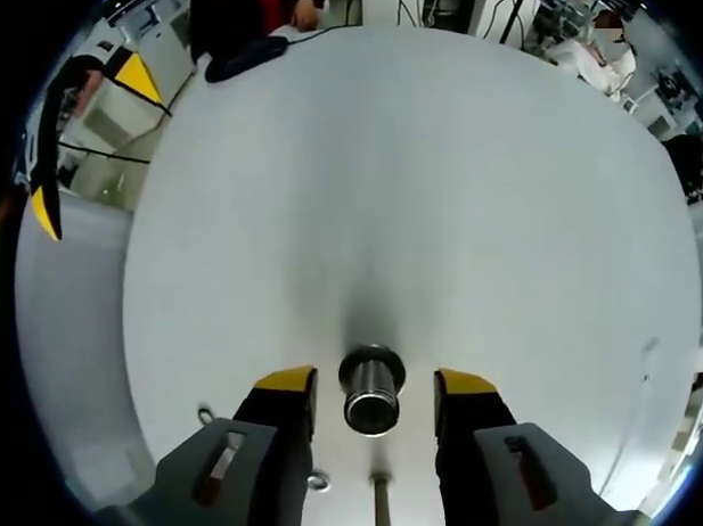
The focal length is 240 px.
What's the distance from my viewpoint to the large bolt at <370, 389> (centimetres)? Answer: 7.4 cm
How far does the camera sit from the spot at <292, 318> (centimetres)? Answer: 14.1 cm
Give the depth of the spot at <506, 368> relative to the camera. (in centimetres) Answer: 12.2 cm
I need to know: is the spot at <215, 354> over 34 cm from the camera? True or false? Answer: False
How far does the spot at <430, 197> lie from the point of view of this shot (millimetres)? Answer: 148 mm
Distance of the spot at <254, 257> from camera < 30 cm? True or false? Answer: True
